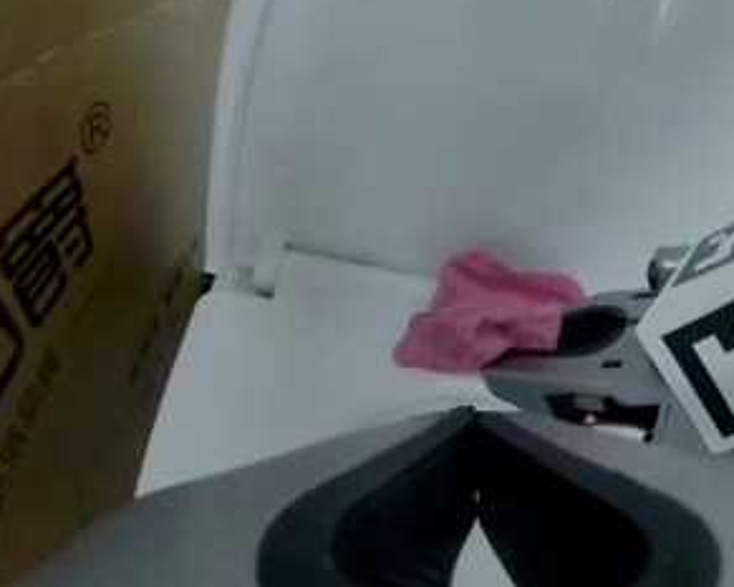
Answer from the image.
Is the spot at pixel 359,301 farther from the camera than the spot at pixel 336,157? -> Yes.
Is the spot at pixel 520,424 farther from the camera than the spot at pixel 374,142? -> No.
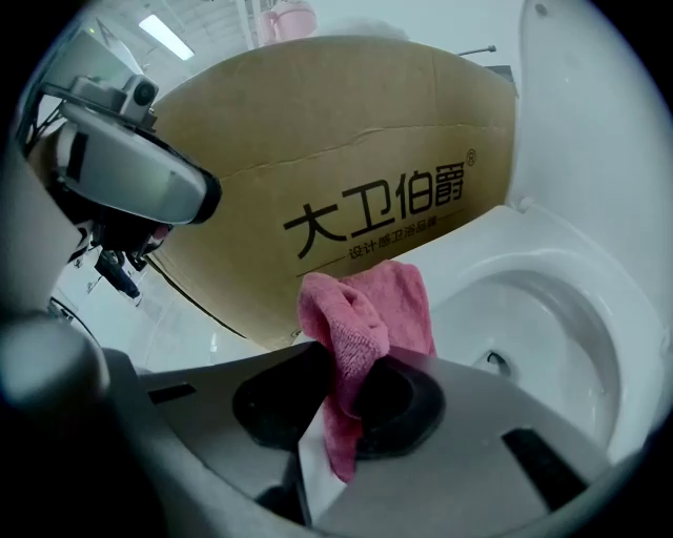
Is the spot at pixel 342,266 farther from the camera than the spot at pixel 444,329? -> Yes.
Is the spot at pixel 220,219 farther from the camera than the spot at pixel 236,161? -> Yes.
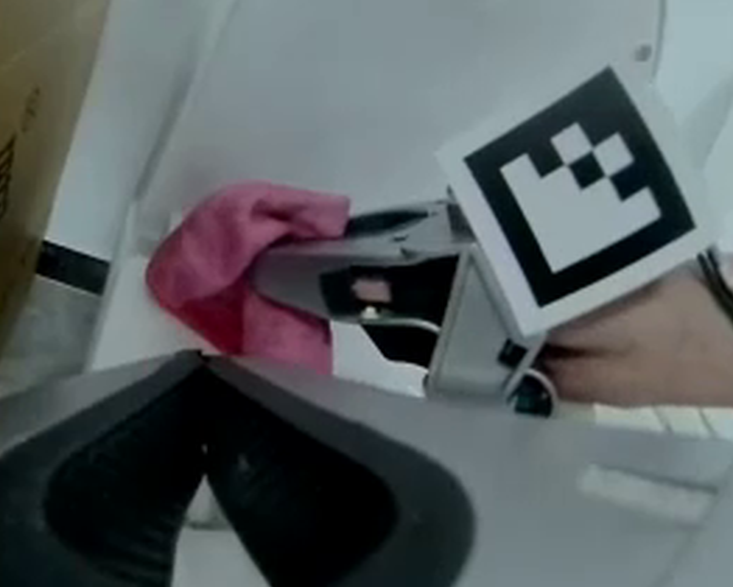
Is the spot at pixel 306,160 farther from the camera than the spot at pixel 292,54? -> Yes.
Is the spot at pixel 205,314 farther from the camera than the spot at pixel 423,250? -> Yes.
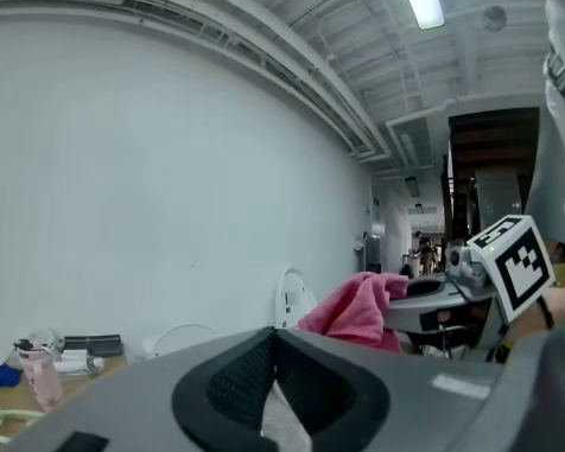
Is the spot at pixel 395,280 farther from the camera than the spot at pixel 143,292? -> No.
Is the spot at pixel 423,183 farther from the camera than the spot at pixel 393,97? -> Yes.
